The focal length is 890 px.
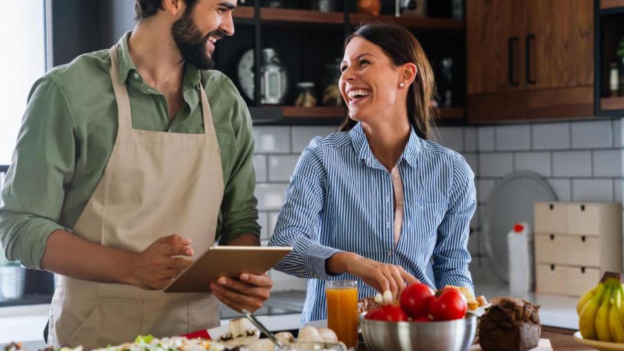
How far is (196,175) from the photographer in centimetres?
232

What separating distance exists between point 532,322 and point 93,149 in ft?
3.75

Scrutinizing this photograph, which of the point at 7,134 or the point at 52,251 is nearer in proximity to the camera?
the point at 52,251

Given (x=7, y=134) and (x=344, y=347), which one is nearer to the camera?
(x=344, y=347)

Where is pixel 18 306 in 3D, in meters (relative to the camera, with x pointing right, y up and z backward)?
(-1.25, -0.56, -3.79)

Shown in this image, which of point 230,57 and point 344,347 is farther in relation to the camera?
point 230,57

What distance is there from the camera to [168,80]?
238 centimetres

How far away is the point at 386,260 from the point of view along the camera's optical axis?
252 cm

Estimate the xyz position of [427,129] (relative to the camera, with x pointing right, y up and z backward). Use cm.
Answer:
(36, 14, -274)

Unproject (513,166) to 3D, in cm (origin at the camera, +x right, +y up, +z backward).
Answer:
(107, 5, -472)

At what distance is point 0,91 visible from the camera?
3859 mm

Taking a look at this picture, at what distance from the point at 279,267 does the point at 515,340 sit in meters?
0.75

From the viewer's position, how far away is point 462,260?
259 centimetres

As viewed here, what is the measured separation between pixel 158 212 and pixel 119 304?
0.25 meters

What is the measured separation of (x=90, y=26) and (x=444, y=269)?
7.03 ft

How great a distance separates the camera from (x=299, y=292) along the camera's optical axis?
13.9ft

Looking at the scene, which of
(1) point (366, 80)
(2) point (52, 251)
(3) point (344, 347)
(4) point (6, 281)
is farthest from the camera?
(4) point (6, 281)

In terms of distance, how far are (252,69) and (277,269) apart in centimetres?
173

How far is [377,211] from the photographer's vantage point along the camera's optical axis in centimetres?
254

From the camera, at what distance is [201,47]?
7.67 ft

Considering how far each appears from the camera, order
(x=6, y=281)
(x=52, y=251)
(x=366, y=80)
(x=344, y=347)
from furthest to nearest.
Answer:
(x=6, y=281)
(x=366, y=80)
(x=52, y=251)
(x=344, y=347)

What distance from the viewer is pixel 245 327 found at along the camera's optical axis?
1939 millimetres

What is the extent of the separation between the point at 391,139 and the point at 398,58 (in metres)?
0.24
